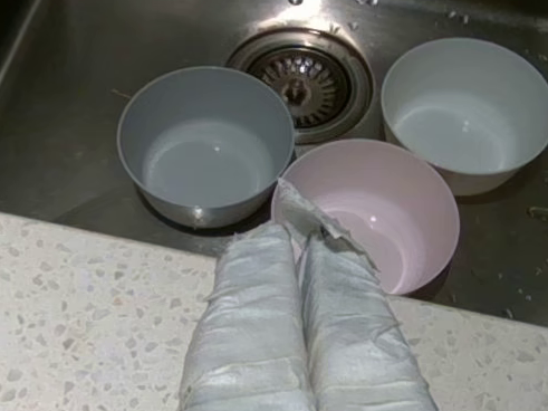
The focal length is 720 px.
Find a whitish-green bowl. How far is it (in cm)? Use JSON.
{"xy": [467, 111], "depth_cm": 53.5}
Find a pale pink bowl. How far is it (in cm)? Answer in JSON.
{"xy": [378, 207], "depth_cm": 48.8}
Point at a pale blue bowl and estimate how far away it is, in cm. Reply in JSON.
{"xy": [205, 143], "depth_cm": 53.0}
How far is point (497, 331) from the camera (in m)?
0.226
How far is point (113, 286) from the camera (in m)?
0.225
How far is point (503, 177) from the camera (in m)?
0.491
